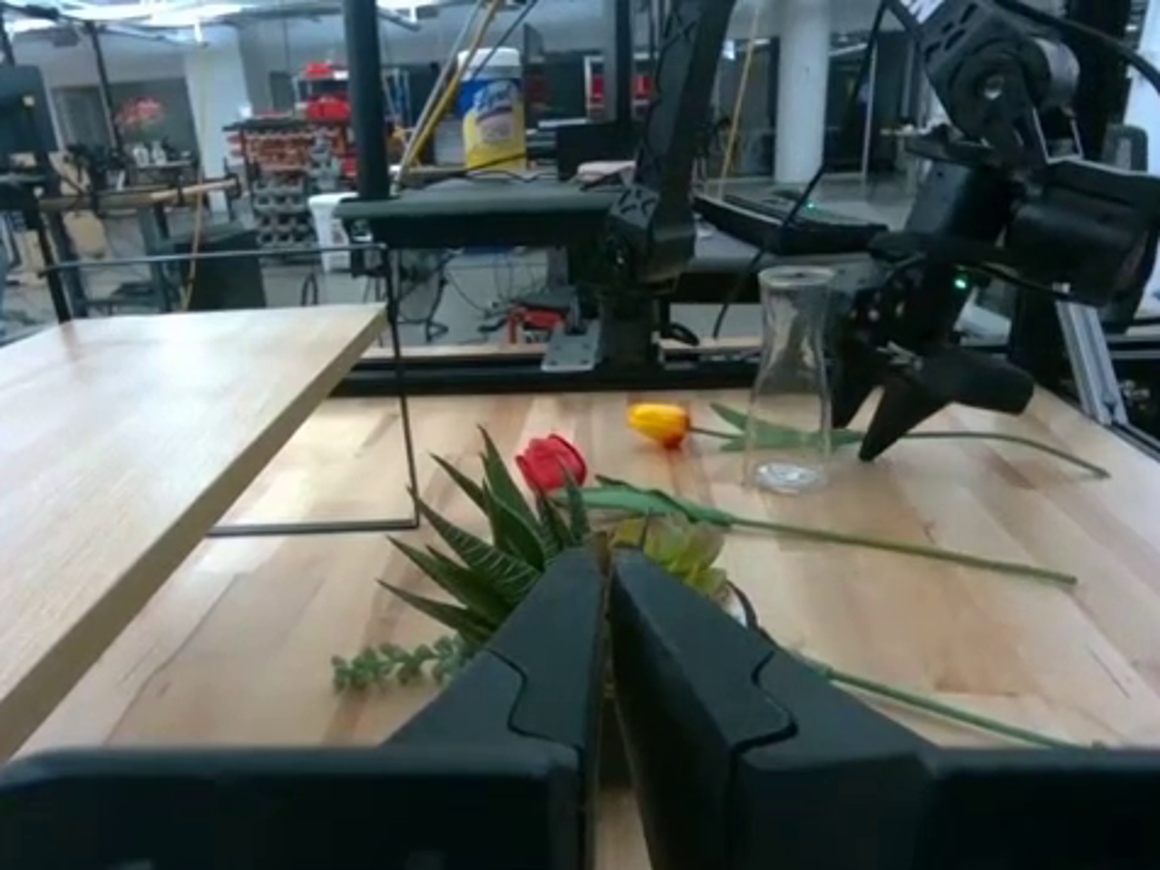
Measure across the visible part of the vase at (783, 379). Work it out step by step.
True size ~ 4.6 cm
Opposite edges: (755, 379), (828, 381)
Size in the image = sqrt((828 - 755)**2 + (381 - 379)**2) = 73 px
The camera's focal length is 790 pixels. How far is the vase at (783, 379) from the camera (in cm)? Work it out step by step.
Distance = focal length * true size / size in the image = 790 * 4.6 / 73 = 49.8 cm
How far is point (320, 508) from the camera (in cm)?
59.2
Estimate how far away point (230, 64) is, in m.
3.786
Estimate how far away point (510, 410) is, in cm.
74.7
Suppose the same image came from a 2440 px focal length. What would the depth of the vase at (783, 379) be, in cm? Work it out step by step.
Distance = focal length * true size / size in the image = 2440 * 4.6 / 73 = 153.8 cm
